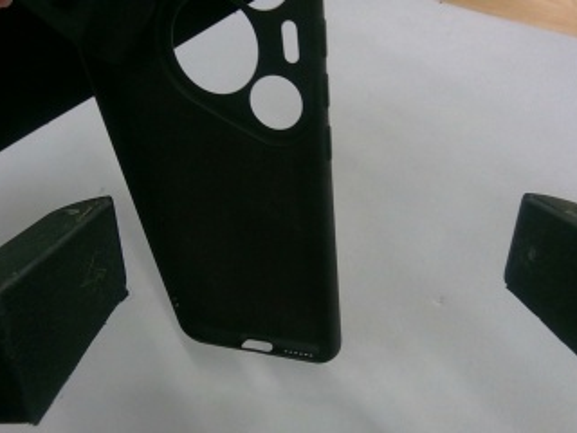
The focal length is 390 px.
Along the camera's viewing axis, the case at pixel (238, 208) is 14.2 centimetres out.
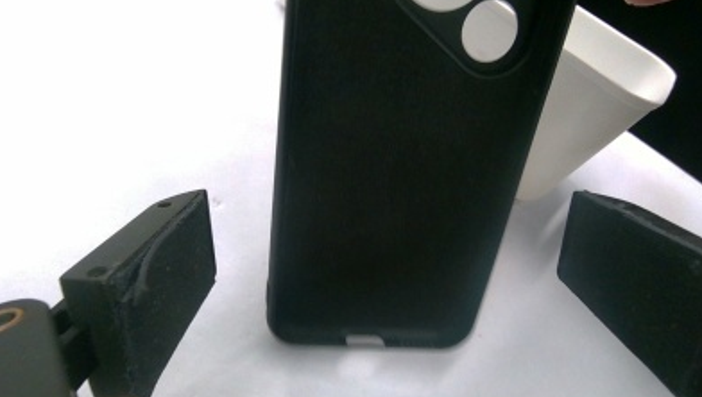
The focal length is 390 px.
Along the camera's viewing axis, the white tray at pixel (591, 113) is 20.6 centimetres out.
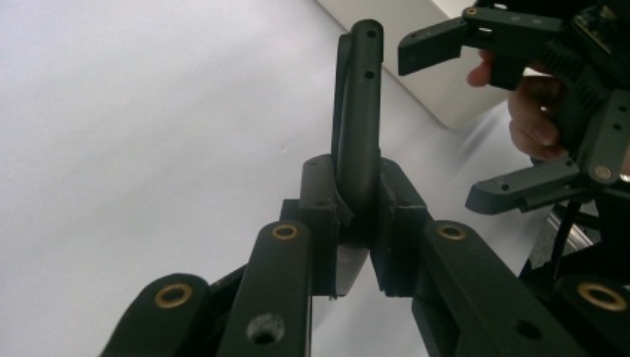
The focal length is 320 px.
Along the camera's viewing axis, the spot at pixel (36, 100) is 23.8 centimetres out.
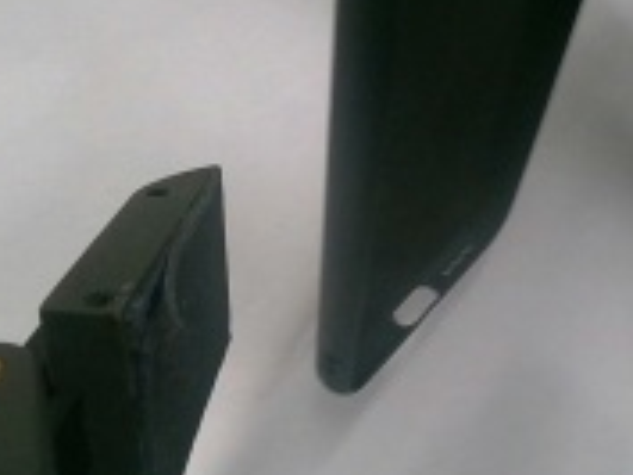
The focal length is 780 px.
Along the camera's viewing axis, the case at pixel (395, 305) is 19.8 centimetres out.
